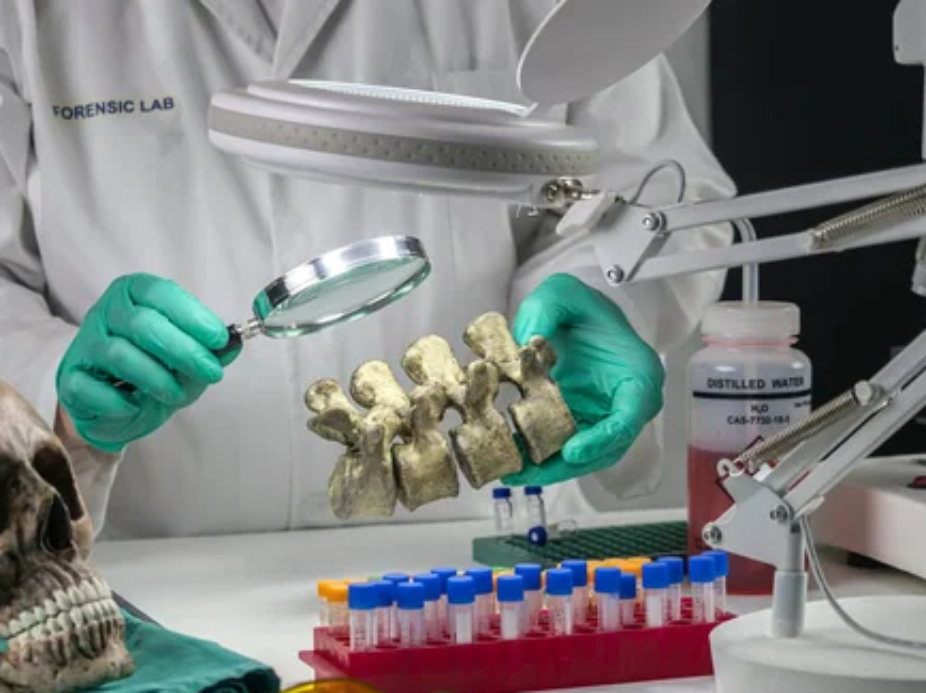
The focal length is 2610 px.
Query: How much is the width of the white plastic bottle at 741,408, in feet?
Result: around 0.2 feet
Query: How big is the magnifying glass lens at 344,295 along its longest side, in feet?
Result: around 0.3 feet
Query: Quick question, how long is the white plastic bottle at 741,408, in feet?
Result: around 0.6 feet
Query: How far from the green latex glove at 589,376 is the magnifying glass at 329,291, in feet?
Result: around 1.0 feet
